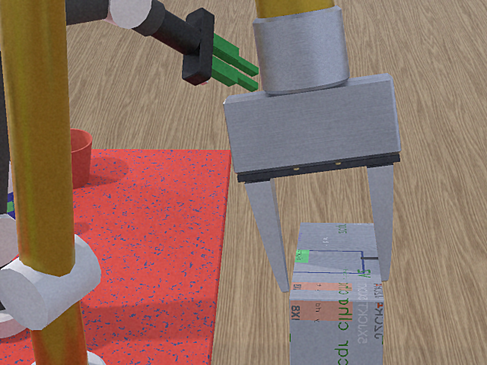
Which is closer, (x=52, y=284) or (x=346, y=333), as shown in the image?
(x=346, y=333)

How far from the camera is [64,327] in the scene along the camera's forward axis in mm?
970

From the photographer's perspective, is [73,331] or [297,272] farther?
[73,331]

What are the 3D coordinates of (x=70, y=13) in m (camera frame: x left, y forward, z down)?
(0.217, 1.078, -0.212)

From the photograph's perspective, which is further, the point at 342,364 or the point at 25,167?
the point at 25,167

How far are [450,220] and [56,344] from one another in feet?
7.463

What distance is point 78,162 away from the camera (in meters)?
1.455

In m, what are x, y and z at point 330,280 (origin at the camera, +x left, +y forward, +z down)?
(-0.068, 0.667, 0.076)

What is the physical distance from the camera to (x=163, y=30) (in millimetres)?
1216

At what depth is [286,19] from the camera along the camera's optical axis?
2.114ft

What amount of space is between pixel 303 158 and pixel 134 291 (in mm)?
611

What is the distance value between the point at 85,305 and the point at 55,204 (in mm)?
368

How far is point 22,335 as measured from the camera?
1159 millimetres

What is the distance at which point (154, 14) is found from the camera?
1.192 meters

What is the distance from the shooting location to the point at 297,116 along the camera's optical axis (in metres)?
0.684

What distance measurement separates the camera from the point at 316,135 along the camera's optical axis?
686 millimetres

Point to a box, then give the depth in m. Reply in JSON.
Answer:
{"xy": [336, 296], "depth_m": 0.633}

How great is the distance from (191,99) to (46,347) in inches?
118.60
